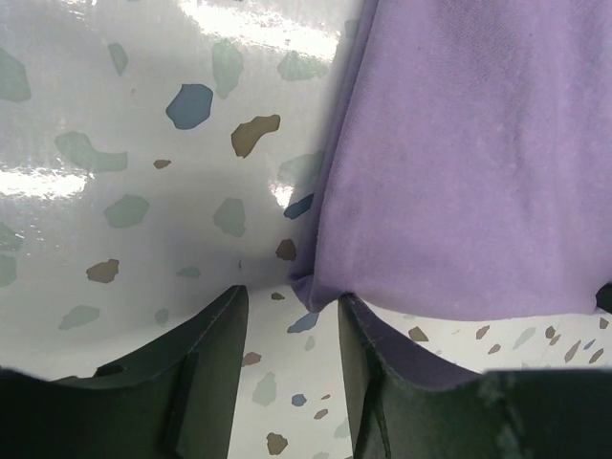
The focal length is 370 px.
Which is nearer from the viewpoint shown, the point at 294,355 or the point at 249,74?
the point at 249,74

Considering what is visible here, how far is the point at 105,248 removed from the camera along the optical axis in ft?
0.41

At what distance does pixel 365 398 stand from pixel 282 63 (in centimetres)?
10.2

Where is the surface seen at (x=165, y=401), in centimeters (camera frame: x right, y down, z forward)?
(-2.4, 2.8, 6.1)

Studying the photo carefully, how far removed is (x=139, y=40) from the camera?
4.13 inches

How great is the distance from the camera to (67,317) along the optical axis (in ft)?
0.42

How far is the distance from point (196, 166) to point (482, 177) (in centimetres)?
12.5

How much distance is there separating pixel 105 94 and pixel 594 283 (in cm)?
29.3

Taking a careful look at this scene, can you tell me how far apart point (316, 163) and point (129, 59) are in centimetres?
6.9

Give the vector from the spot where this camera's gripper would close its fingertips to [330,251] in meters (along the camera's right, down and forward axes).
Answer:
(0.015, -0.017, 0.002)

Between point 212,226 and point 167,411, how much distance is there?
82mm

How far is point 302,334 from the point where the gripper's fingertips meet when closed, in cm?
3.4

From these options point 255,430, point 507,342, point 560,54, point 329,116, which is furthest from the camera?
point 507,342

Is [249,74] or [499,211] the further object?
[499,211]

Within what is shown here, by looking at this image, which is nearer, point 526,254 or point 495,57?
point 495,57

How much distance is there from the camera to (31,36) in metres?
0.10

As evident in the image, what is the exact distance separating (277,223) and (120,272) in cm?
5.9

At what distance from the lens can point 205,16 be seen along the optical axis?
0.11 meters

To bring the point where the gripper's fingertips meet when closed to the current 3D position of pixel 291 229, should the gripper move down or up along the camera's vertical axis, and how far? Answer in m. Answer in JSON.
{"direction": "up", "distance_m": 0.026}

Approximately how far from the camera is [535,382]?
0.110ft

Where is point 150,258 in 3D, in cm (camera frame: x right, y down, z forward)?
(-5.7, 0.9, 13.2)

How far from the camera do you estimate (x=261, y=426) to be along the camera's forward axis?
189mm

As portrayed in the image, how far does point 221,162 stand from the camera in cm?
12.7

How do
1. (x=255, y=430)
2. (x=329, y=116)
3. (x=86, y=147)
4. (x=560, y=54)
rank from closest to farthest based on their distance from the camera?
(x=86, y=147) < (x=329, y=116) < (x=560, y=54) < (x=255, y=430)

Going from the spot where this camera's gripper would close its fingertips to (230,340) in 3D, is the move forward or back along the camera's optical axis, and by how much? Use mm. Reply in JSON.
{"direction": "back", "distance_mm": 41}

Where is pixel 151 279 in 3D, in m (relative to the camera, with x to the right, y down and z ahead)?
(-0.059, 0.017, 0.135)

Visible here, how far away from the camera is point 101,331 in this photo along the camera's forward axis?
136 millimetres
